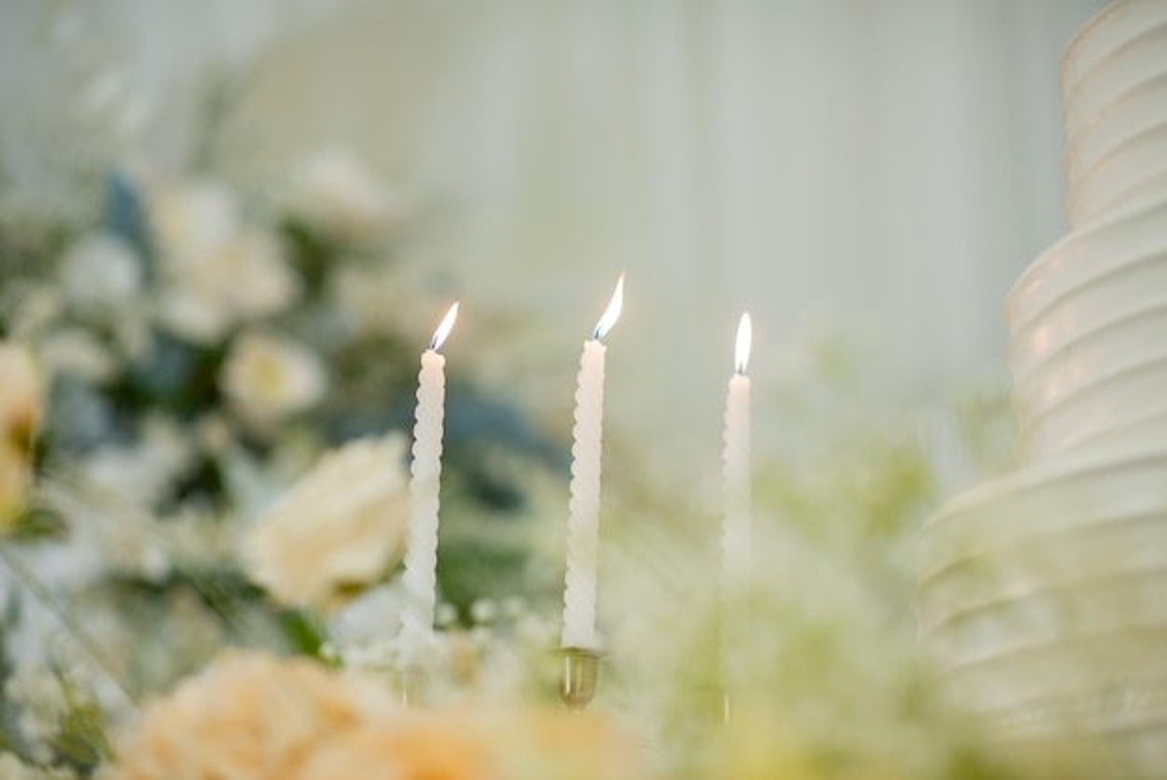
which farther the spot at pixel (1110, 570) vs the spot at pixel (1117, 376): spot at pixel (1117, 376)
straight-line distance the lit candle near (588, 487) to the spot at pixel (1143, 215) (m): 0.38
depth of the spot at pixel (1143, 215) (m): 1.30
the lit candle near (588, 487) depth (m): 1.22
depth to the spot at pixel (1113, 133) (m): 1.40
the spot at pixel (1117, 376) distance from the spot at pixel (1110, 570) (m): 0.46
